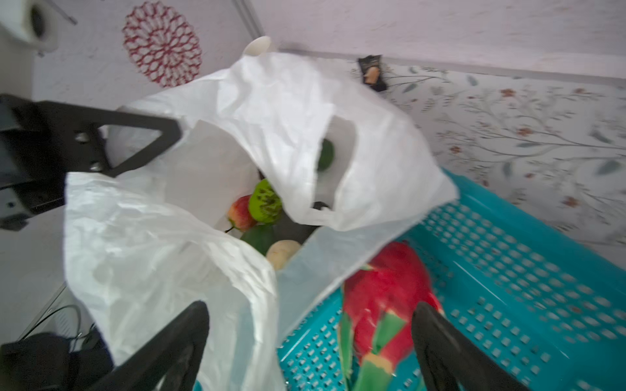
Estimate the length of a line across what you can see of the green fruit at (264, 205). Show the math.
True size: about 5.8 cm
Edges: (254, 190), (275, 221)
Size in pixels = sqrt((275 - 254)^2 + (221 - 190)^2) = 37 px
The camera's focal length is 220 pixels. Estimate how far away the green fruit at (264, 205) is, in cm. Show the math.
Distance from the camera = focal length * true size / size in pixels = 220 * 5.8 / 37 = 34.5 cm
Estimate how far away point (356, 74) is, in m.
0.500
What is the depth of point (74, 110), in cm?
14.8
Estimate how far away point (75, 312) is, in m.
0.483
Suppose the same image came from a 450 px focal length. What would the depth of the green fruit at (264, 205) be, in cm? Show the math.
Distance from the camera = focal length * true size / size in pixels = 450 * 5.8 / 37 = 70.5 cm
